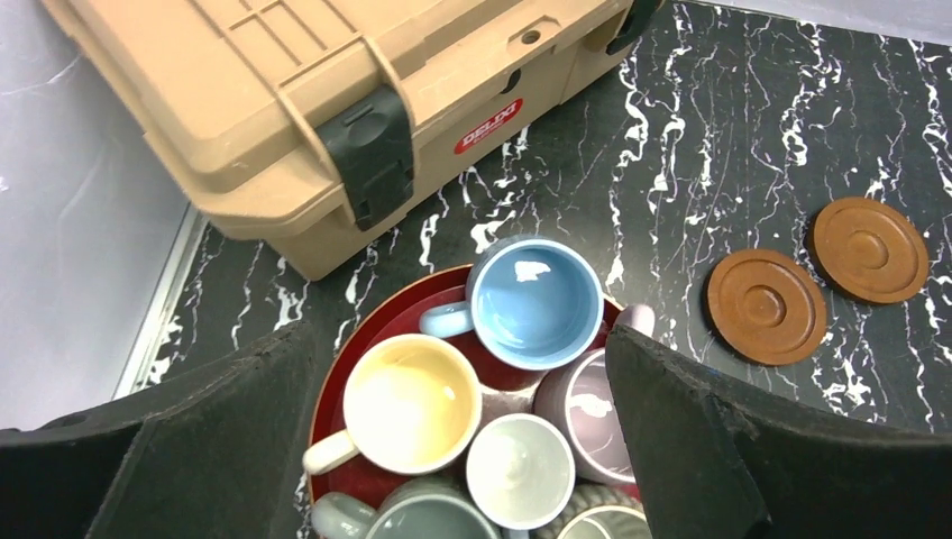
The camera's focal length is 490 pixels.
1. open gripper how much for the blue mug located at (530, 309) in centimeters?
roughly 9.5cm
2. Tell me how far into the scene the small pale grey mug located at (428, 510) sits, measured from the camera. Use centimeters.
It's roughly 30.3cm from the lens.
3. how far is the small pale grey mug located at (428, 510) from the blue mug located at (530, 309) in real life
Use centimeters.
My estimate is 17.3cm.
4. Who's farther from the camera here, the blue mug located at (530, 309) or the tan toolbox located at (316, 106)?
The blue mug, I'd say.
